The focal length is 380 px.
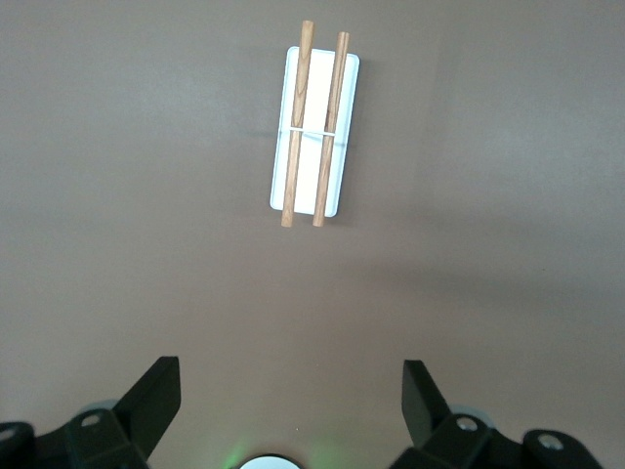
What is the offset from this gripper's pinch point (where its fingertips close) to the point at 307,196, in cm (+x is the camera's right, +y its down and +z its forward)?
(-0.2, -12.5, 40.8)

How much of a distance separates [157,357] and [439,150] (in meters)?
0.594

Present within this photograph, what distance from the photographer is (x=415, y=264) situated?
620mm

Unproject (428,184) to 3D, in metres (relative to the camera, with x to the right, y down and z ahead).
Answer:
(0.176, -0.085, 0.592)

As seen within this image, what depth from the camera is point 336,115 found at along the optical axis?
0.480 m

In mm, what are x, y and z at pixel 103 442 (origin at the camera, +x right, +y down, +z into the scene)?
(-56, 54, 99)

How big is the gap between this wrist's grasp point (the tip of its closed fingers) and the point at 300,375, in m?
0.538

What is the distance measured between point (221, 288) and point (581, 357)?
62.9 centimetres

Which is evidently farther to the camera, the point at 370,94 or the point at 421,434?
the point at 370,94

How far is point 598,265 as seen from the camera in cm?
61.0

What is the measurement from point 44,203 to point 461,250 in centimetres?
69.0

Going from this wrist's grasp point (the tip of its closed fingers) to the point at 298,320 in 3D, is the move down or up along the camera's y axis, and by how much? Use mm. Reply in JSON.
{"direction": "down", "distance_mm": 79}

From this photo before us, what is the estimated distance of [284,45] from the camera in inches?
21.91

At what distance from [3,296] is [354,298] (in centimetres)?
61.3

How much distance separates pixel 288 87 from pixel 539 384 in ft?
2.152

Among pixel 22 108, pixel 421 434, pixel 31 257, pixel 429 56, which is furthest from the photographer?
pixel 31 257

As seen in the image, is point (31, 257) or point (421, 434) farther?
point (31, 257)

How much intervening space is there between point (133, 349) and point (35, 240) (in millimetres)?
247

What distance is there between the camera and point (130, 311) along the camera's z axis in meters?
0.657

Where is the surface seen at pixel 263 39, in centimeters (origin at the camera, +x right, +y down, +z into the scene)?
(-7.7, -29.4, 55.6)

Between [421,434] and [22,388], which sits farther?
[22,388]

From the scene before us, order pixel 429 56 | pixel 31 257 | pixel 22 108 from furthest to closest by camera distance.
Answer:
pixel 31 257 → pixel 22 108 → pixel 429 56

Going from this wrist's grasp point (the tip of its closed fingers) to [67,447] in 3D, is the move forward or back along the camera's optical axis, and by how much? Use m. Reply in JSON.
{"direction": "back", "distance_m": 0.066}

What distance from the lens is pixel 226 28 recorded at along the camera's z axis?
1.820 ft

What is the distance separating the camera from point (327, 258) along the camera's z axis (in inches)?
24.55

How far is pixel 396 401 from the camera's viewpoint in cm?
67.5

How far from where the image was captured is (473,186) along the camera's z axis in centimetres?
59.0
